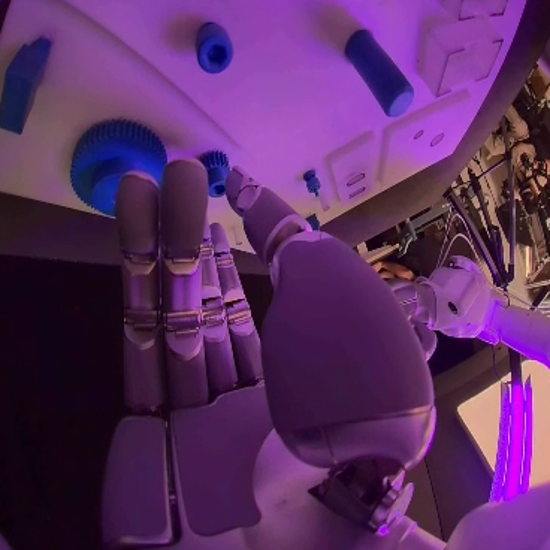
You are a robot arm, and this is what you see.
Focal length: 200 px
Measure how far the blue gear located at [105, 162] and the blue cylinder located at [378, 72] are from each other. [cm] A rough figure will do. Don't use digits. -> fourteen centimetres
i need the depth for the blue cylinder located at [378, 72]
[cm] A rough figure will do. Don't use digits. -> six centimetres
Tell me which of the blue gear located at [105, 162] and the spot at [278, 109] is more distant from the lens. -> the spot at [278, 109]
